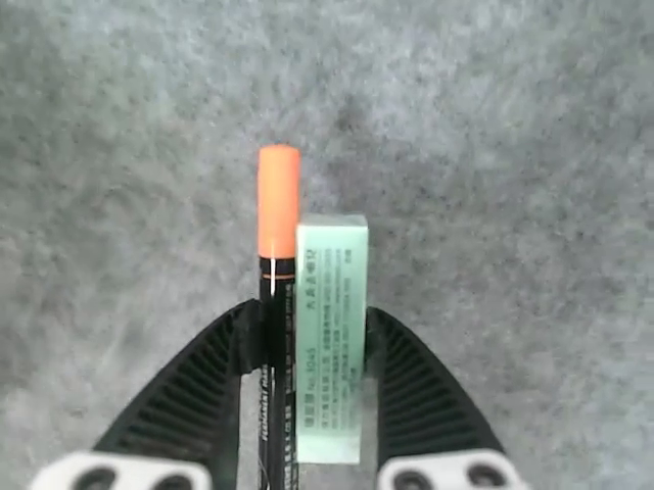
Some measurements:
Based on the photo, the length of the eraser is estimated at 7cm.
Straight-line distance, the pen seen at (279, 194) to the eraser seen at (332, 305): 3cm.
